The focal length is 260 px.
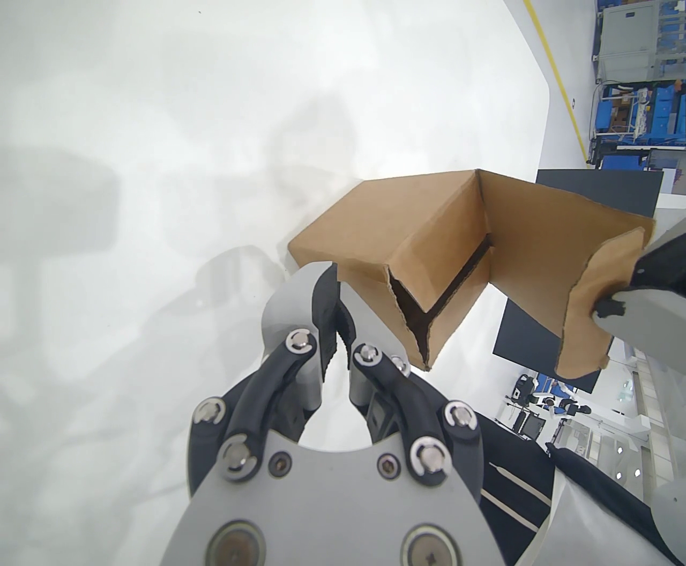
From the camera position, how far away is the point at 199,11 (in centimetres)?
10.4

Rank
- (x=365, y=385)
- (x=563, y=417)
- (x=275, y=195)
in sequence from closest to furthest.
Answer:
(x=365, y=385) < (x=275, y=195) < (x=563, y=417)

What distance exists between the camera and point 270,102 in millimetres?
135

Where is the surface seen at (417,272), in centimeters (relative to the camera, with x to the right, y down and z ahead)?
(4.0, -0.7, 12.2)

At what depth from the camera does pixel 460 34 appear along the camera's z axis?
0.224 metres

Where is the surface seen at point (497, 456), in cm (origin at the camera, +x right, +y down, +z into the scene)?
(39.0, 40.9, 58.5)

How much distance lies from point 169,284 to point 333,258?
0.083 metres

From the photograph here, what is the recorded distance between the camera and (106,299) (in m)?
0.109

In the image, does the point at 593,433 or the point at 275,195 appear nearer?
the point at 275,195

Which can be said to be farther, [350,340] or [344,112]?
[344,112]

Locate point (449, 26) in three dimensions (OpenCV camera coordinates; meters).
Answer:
(0.104, -0.235, 0.212)

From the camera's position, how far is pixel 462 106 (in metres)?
0.254

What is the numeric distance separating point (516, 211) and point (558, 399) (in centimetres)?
737.0

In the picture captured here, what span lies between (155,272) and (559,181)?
1192 mm

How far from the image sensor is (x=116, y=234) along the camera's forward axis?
0.106 metres

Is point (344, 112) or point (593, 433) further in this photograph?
point (593, 433)

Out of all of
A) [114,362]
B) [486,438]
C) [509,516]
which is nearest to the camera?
[114,362]

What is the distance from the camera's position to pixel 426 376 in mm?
356

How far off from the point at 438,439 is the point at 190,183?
14.2 cm

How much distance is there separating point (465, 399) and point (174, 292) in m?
0.571

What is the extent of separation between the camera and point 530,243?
0.409 ft

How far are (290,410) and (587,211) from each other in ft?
0.427

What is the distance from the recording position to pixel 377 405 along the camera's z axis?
79mm
